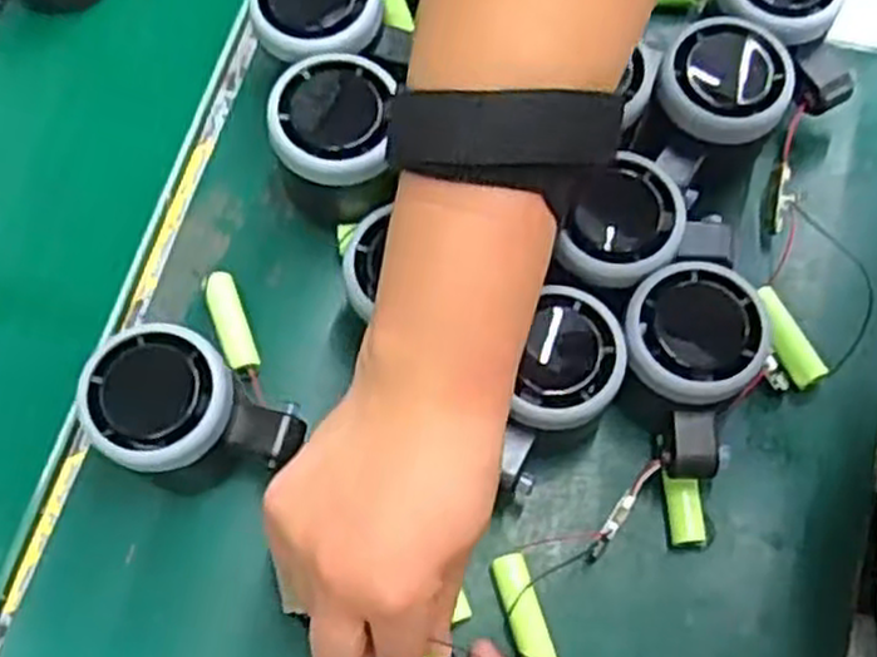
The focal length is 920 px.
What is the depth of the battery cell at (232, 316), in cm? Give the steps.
Opposite edges: (213, 272), (247, 374)
Physical size ≈ 4.8 cm
Apparent size = √((247 − 213)² + (374 − 272)²) = 108 px
Distance = focal length × physical size / apparent size = 920 × 4.8 / 108 = 40.9 cm
